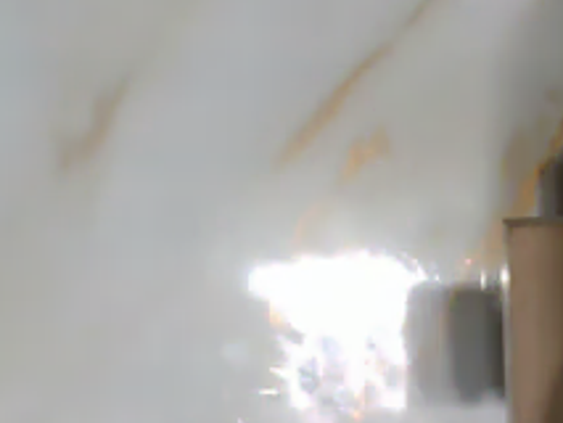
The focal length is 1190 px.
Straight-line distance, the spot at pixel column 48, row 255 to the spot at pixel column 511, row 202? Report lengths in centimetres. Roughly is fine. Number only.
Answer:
14
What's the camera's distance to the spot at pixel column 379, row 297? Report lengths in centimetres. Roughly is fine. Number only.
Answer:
35
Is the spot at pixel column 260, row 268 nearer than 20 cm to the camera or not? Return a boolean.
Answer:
false
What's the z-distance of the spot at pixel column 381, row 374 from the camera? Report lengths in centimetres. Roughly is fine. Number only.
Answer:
35
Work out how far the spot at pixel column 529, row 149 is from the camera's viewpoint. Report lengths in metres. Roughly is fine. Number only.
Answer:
0.35
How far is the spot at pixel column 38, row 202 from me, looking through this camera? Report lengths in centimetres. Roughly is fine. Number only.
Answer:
37
